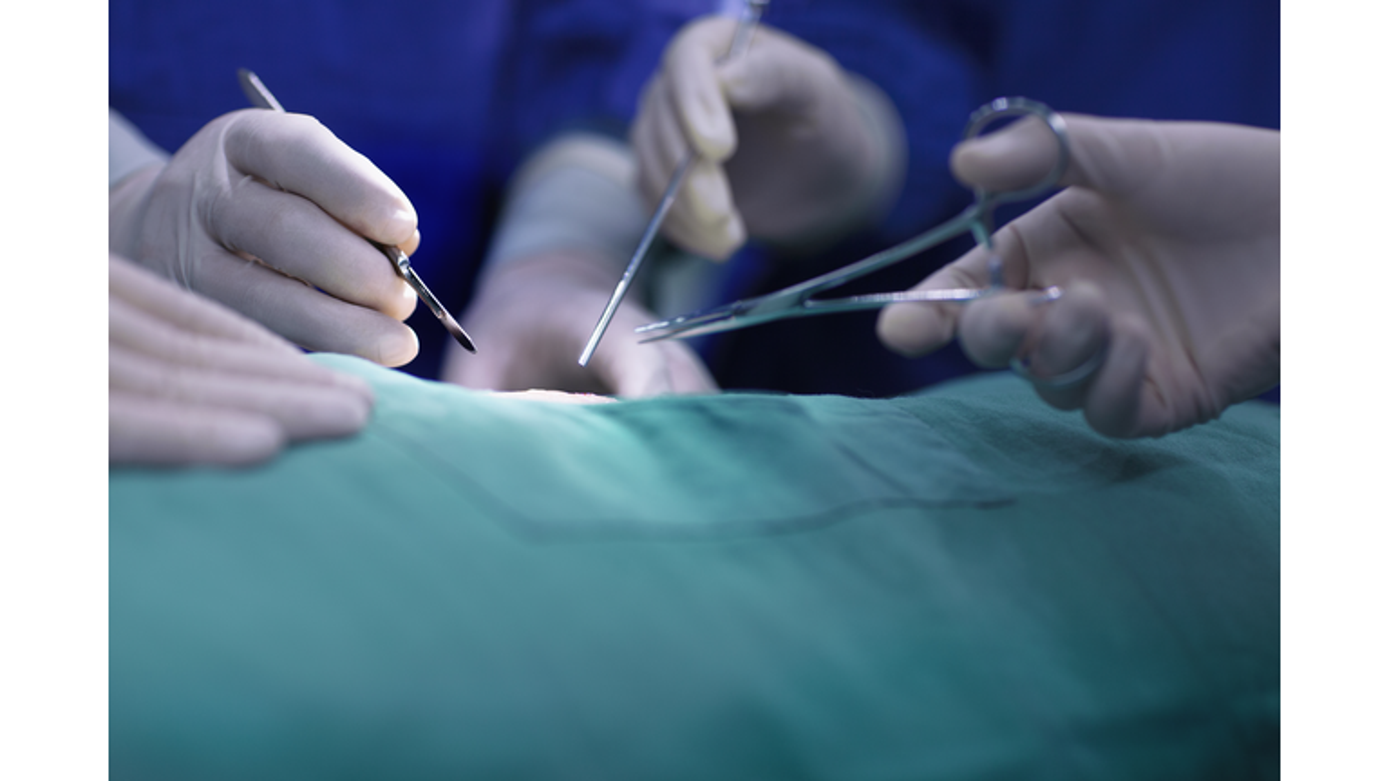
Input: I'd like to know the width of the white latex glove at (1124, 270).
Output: 0.104 m
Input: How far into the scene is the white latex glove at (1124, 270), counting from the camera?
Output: 0.370 m
